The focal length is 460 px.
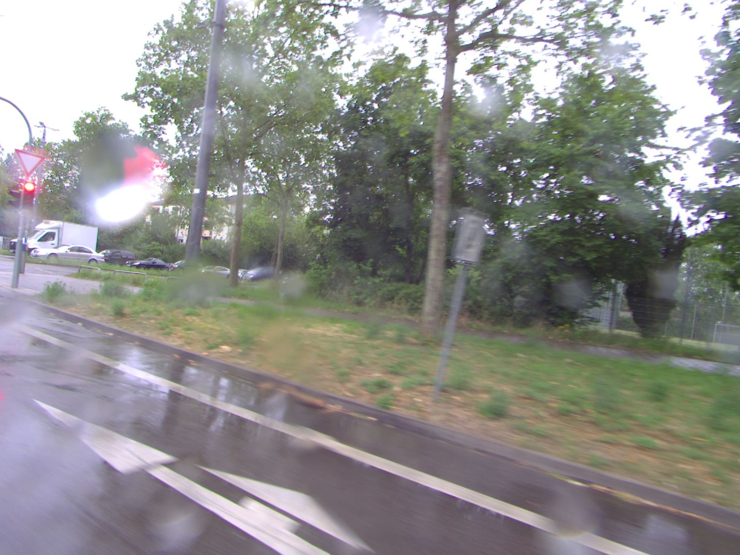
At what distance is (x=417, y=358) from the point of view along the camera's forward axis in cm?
797

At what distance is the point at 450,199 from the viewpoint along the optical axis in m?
8.75

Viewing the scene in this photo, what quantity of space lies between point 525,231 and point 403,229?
5.69 m

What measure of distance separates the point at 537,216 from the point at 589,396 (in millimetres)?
9930

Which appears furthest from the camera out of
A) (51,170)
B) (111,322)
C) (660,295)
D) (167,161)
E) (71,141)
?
(71,141)

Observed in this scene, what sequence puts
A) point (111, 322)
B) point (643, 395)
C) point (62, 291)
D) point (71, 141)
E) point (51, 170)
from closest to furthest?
1. point (643, 395)
2. point (111, 322)
3. point (62, 291)
4. point (51, 170)
5. point (71, 141)

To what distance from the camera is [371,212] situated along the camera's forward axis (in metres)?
19.2

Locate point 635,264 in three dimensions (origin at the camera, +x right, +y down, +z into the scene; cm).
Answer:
(826, -37, 1471)

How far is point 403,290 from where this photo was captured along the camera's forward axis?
57.1 ft

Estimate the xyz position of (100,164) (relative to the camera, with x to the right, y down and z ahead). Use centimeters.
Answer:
(-2504, -1008, 4129)

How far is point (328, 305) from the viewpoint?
16724 millimetres

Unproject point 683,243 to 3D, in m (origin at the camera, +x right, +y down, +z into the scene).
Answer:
(10.16, -1.04, 15.41)

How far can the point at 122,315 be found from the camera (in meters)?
9.65

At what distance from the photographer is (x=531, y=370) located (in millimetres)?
7949

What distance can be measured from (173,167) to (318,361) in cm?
1693

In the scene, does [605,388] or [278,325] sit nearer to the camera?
[605,388]

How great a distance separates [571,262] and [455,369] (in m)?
9.67

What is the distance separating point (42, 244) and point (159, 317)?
2857 centimetres

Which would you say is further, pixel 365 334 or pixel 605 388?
pixel 365 334

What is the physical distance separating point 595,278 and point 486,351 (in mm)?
8595

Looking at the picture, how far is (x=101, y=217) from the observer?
49.4 meters

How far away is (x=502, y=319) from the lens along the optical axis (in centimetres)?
1581

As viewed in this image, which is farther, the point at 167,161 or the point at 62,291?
the point at 167,161
